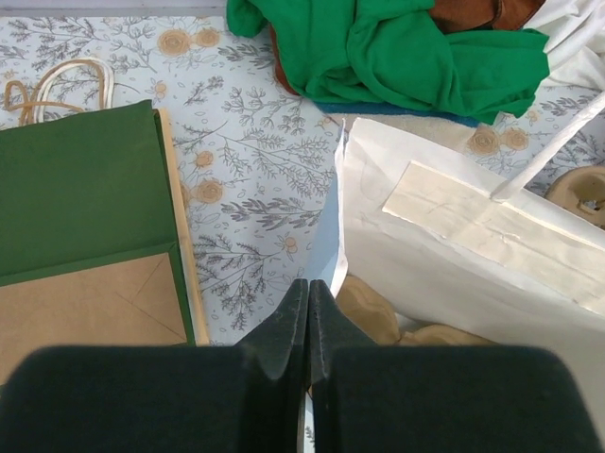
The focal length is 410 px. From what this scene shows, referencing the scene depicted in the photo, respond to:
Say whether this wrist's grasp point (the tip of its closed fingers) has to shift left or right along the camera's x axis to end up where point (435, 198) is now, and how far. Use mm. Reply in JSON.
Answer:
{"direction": "right", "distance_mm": 61}

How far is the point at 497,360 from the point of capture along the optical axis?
0.108 feet

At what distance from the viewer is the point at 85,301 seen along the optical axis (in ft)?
1.29

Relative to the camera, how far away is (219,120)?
1.545 ft

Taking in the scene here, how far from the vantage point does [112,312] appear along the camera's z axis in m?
0.39

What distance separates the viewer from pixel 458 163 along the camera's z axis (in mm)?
188

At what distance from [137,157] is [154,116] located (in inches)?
2.15

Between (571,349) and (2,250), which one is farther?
(2,250)

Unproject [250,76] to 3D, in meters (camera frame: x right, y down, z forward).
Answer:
(-0.062, -0.179, 0.488)

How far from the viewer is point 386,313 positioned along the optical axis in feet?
0.94

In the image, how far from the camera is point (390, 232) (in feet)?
0.73

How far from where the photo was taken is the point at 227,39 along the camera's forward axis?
50.3cm

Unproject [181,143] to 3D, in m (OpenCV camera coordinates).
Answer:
(-0.136, -0.093, 0.462)

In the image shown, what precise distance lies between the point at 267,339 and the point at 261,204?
35.9 cm

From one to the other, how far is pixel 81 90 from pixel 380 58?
0.34 m

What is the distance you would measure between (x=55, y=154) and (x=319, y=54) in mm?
293

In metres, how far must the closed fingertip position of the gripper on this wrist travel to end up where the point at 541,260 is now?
0.13

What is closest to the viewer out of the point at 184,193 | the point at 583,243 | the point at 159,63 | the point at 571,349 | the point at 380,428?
the point at 380,428

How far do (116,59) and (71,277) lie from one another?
10.49 inches

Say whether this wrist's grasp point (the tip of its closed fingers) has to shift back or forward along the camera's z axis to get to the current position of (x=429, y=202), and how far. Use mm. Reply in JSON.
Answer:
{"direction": "forward", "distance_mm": 49}

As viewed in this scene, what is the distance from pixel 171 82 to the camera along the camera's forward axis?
48.4 centimetres

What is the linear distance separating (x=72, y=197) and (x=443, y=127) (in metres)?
0.39

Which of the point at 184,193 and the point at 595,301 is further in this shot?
the point at 184,193

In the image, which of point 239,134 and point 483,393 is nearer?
point 483,393

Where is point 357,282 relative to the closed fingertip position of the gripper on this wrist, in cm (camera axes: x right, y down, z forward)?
(3.4, 1.8, 12.7)

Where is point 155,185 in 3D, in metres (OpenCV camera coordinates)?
(-0.151, -0.042, 0.426)

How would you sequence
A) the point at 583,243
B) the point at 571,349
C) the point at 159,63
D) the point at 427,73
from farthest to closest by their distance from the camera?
the point at 159,63 → the point at 427,73 → the point at 571,349 → the point at 583,243
